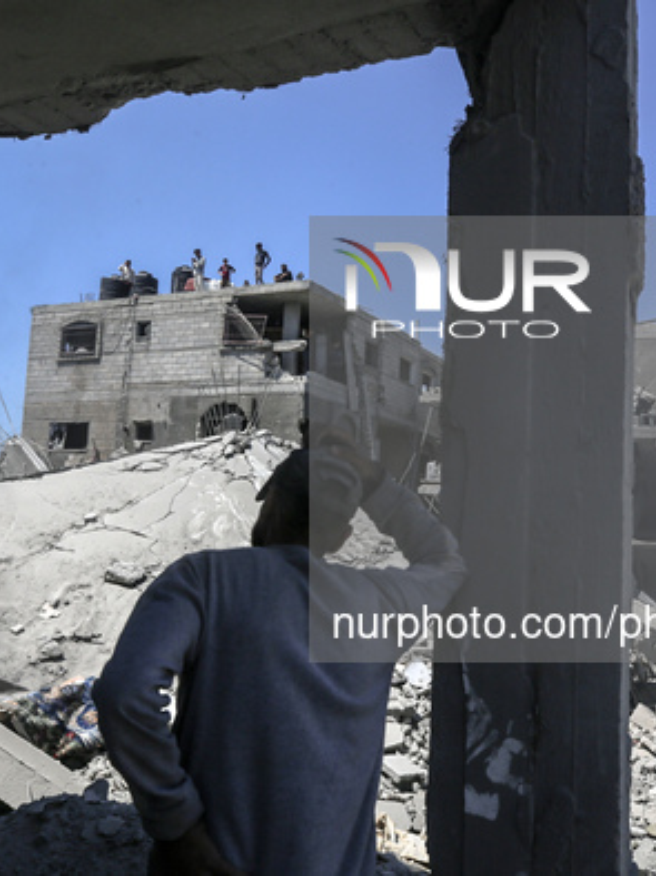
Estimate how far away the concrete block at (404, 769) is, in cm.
522.9
